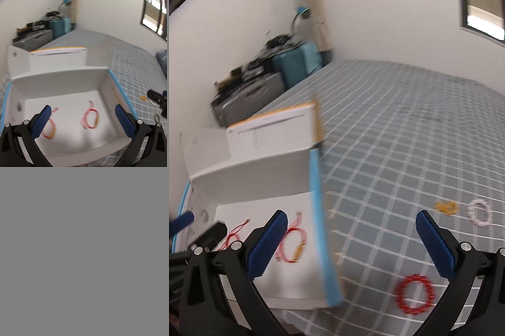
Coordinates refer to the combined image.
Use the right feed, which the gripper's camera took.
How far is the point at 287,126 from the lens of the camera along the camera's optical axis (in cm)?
46.3

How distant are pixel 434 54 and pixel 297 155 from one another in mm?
1094

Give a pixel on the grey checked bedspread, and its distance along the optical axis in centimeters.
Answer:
[414, 145], 41.3 centimeters

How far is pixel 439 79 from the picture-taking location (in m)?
0.709

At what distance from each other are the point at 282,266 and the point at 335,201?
0.170 metres

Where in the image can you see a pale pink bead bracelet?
(478, 213)

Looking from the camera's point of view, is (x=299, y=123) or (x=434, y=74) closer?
(x=299, y=123)

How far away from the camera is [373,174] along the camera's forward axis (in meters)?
0.354

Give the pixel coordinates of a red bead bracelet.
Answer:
(415,293)

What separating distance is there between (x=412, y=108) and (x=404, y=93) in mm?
164

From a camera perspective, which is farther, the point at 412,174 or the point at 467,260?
the point at 412,174

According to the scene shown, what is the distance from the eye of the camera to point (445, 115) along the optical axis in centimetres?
51.2

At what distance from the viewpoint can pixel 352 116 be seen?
0.555 metres

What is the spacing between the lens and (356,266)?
9.02 inches

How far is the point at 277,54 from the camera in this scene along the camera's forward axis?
2.567ft

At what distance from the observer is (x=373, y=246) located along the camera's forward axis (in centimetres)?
24.8

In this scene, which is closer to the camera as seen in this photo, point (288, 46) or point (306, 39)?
point (288, 46)

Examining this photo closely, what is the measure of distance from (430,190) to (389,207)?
4.10 inches

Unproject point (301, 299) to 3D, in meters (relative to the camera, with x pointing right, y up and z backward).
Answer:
(-0.066, -0.222, -0.197)

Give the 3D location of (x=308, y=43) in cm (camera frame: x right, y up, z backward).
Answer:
(-23.8, 90.0, -88.5)
